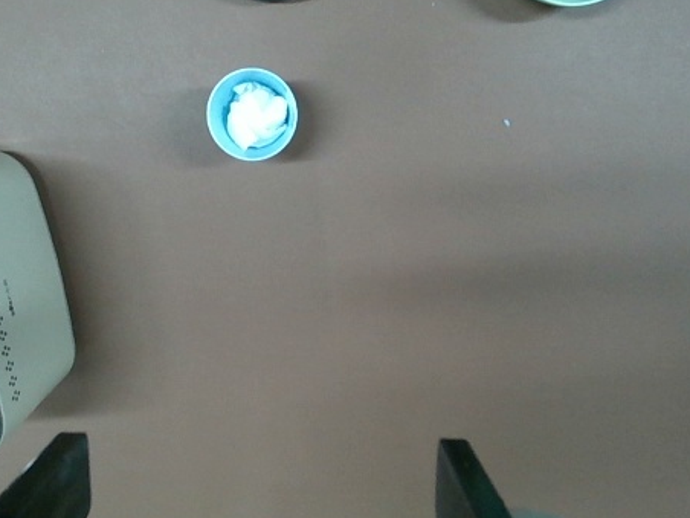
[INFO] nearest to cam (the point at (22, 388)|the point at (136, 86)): point at (22, 388)
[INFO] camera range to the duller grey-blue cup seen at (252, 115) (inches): 20.8
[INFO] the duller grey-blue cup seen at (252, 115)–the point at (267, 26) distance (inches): 3.8
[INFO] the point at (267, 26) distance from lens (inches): 21.9
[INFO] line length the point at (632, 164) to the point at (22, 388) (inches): 24.0
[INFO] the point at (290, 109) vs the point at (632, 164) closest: point at (290, 109)
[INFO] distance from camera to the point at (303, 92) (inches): 22.5
